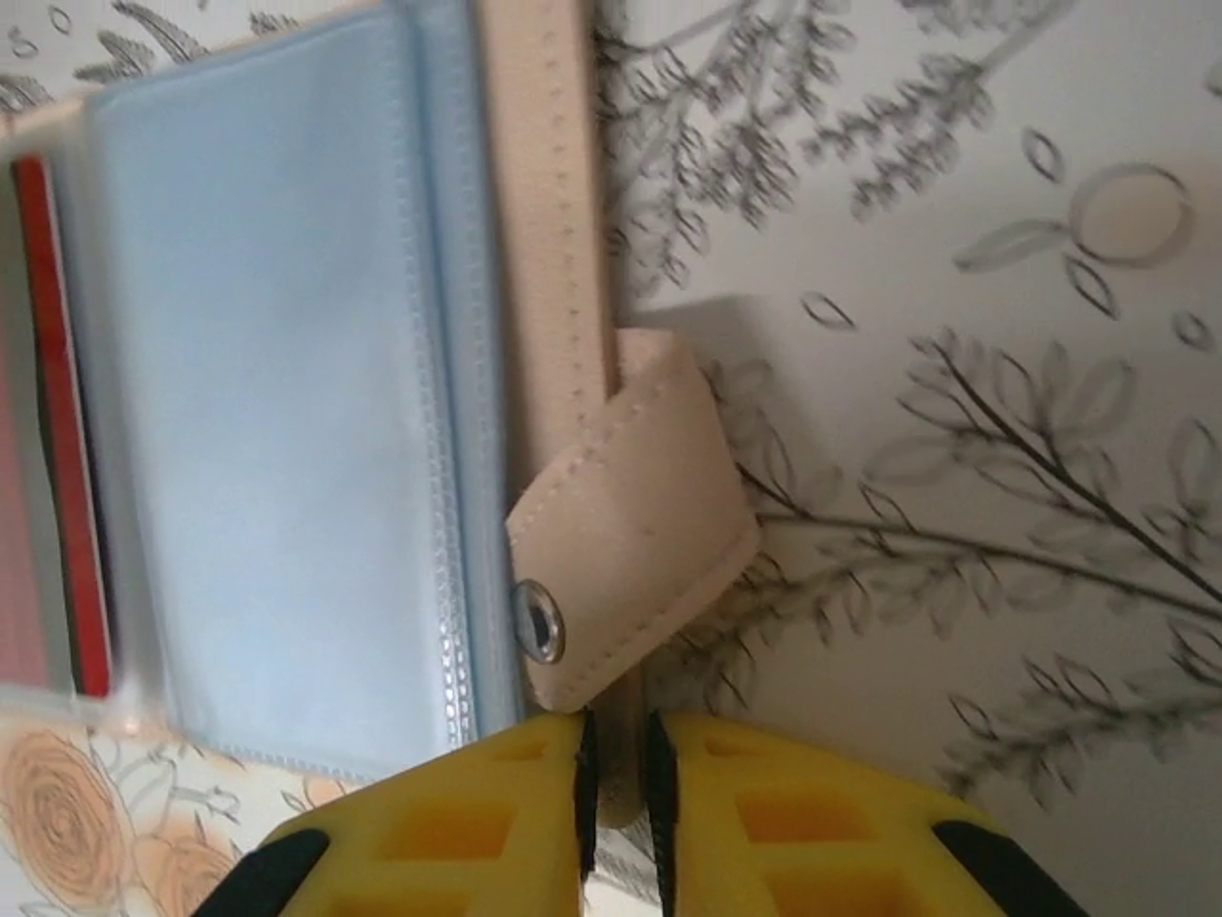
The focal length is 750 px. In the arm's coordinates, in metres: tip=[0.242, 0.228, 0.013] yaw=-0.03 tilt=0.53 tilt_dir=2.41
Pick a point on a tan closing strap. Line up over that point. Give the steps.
Tan closing strap: pixel (634, 526)
Where the gripper would land: (626, 742)
Gap right in the image ≈ 0.005 m
Gap up in the image ≈ 0.029 m
Image right, in the arm's axes = (cos(yaw), sin(yaw)) = (cos(-0.03), sin(-0.03)) = (1.000, -0.030)
Image up, in the arm's axes = (-sin(yaw), cos(yaw)) = (0.030, 1.000)
Move = gap right × image right + gap up × image up = 0.005 × (1.000, -0.030) + 0.029 × (0.030, 1.000) = (0.006, 0.029) m
New position = tip + move = (0.242, 0.228) + (0.006, 0.029) = (0.248, 0.257) m
Length of the move = √(0.006² + 0.029²) = 0.030 m
Lined up already (within 0.02 m)? 0.030 ≥ 0.02, so no
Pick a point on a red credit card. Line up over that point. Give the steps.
Red credit card: pixel (52, 333)
Where the gripper would land: (626, 742)
Gap right in the image ≈ -0.118 m
Gap up in the image ≈ 0.055 m
Image right, in the arm's axes = (cos(yaw), sin(yaw)) = (cos(-0.03), sin(-0.03)) = (1.000, -0.030)
Image up, in the arm's axes = (-sin(yaw), cos(yaw)) = (0.030, 1.000)
Move = gap right × image right + gap up × image up = -0.118 × (1.000, -0.030) + 0.055 × (0.030, 1.000) = (-0.116, 0.059) m
New position = tip + move = (0.242, 0.228) + (-0.116, 0.059) = (0.126, 0.287) m
Length of the move = √((-0.116)² + 0.059²) = 0.130 m
Lined up already (within 0.02 m)? 0.130 ≥ 0.02, so no
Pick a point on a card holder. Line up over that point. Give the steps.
Card holder: pixel (277, 220)
Where the gripper would land: (626, 742)
Gap right in the image ≈ -0.057 m
Gap up in the image ≈ 0.069 m
Image right, in the arm's axes = (cos(yaw), sin(yaw)) = (cos(-0.03), sin(-0.03)) = (1.000, -0.030)
Image up, in the arm's axes = (-sin(yaw), cos(yaw)) = (0.030, 1.000)
Move = gap right × image right + gap up × image up = -0.057 × (1.000, -0.030) + 0.069 × (0.030, 1.000) = (-0.055, 0.071) m
New position = tip + move = (0.242, 0.228) + (-0.055, 0.071) = (0.187, 0.299) m
Length of the move = √((-0.055)² + 0.071²) = 0.090 m
Lined up already (within 0.02 m)? 0.090 ≥ 0.02, so no
